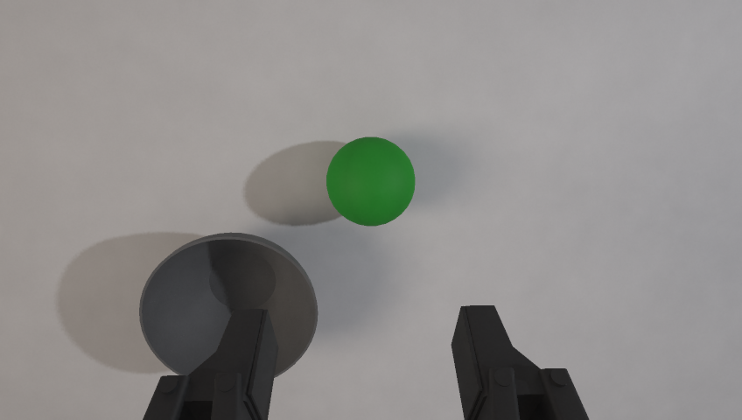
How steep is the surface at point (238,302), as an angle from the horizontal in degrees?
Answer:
0 degrees
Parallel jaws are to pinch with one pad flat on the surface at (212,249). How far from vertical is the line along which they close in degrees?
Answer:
49 degrees
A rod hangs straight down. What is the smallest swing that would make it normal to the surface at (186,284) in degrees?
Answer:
49 degrees
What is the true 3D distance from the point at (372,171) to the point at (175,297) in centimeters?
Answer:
19 cm
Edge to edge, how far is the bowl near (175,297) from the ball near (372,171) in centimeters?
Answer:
5 cm
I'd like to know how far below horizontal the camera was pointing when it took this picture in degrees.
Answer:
71 degrees
